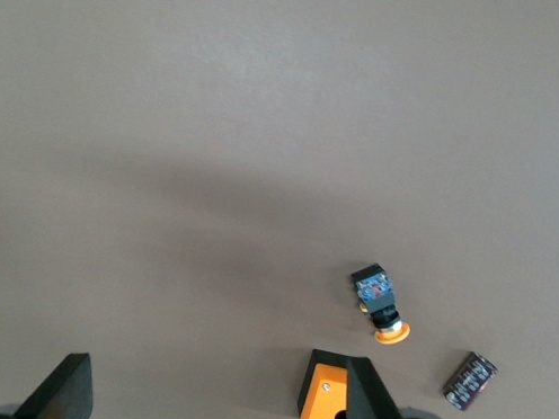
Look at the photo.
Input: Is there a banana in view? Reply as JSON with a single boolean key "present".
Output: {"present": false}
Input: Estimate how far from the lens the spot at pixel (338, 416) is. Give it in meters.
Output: 0.461
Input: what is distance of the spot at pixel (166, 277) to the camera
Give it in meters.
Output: 0.479
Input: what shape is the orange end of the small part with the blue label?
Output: round, like a ring or disc
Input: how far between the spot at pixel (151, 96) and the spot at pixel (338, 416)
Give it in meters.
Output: 0.386
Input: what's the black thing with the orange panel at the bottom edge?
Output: part of the gripper
